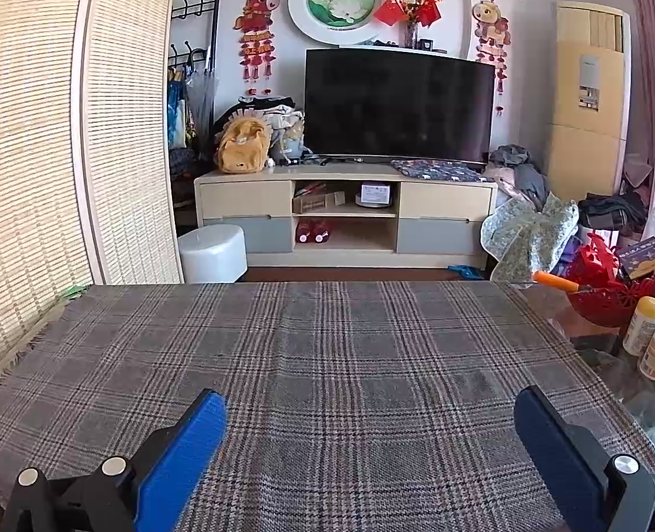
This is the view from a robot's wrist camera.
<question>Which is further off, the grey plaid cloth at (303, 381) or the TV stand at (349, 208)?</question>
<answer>the TV stand</answer>
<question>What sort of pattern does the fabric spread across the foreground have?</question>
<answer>It has a plaid pattern of crossing dark and light lines.</answer>
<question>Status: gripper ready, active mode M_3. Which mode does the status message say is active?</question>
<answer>The active mode is M_3.</answer>
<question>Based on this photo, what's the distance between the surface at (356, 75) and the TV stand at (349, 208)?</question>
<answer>0.77 metres</answer>
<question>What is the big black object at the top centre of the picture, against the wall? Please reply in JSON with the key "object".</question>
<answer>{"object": "television"}</answer>
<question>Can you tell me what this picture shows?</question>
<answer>It shows a lived-in room seen over a cloth-covered surface, with two gripper fingers in front and a television on a cabinet against the far wall.</answer>
